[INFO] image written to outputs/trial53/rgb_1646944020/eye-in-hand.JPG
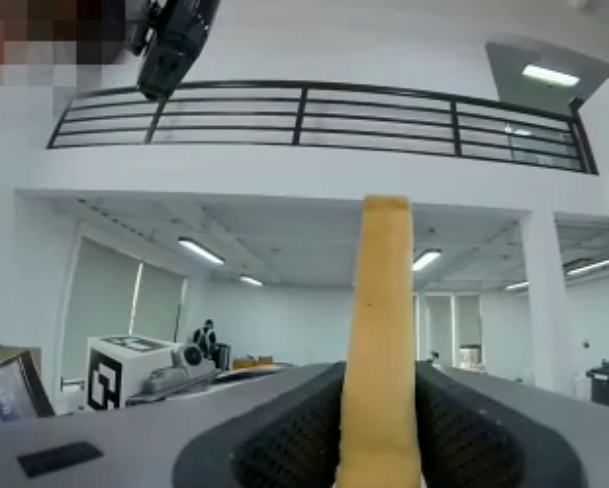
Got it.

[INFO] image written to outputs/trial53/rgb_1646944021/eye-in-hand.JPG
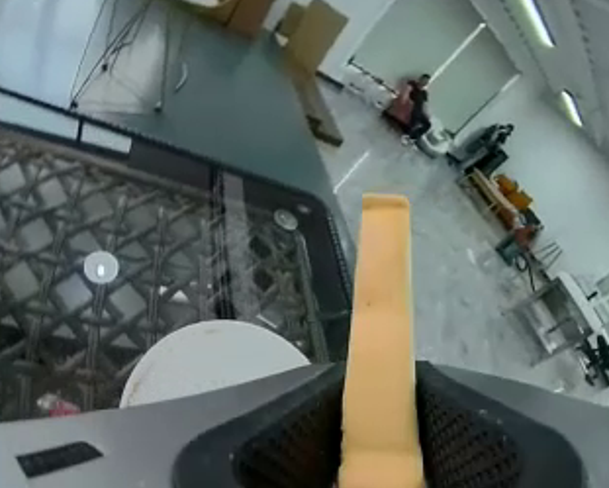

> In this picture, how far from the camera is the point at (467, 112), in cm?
536cm
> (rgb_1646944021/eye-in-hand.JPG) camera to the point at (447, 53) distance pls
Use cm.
418cm
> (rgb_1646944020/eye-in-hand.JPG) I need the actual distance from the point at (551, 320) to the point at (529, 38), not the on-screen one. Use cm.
361cm
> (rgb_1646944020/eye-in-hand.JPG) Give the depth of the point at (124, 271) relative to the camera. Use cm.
505cm
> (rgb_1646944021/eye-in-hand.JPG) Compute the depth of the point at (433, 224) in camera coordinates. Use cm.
315cm
